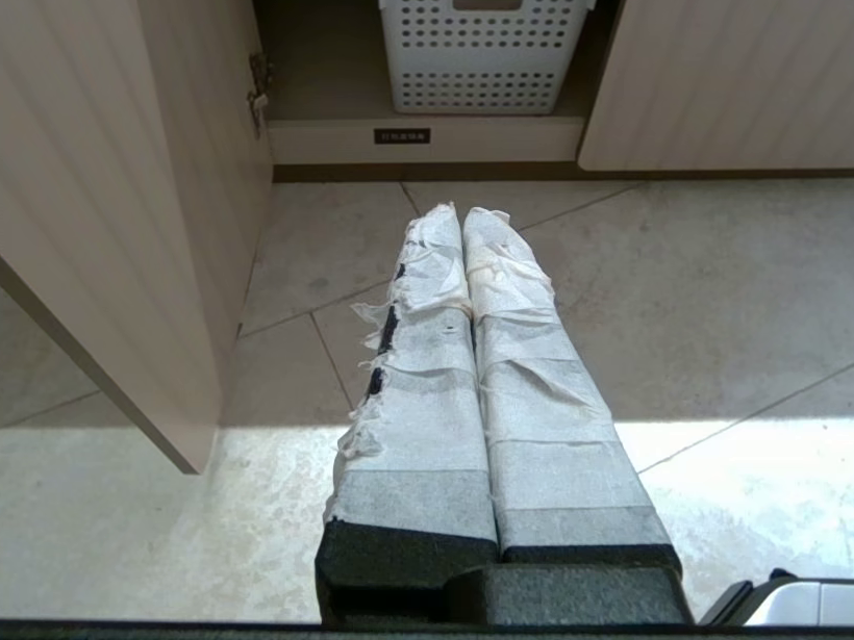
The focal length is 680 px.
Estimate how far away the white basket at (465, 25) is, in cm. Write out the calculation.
Actual size: about 24.1 cm
Endpoints: (385, 38), (594, 5)
Apparent size = sqrt((594 - 385)^2 + (38 - 5)^2) = 212 px
Distance = focal length * actual size / apparent size = 680 * 24.1 / 212 = 77.3 cm
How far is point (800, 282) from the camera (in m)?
0.850
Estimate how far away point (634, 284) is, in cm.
85.2
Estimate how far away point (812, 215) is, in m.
0.906
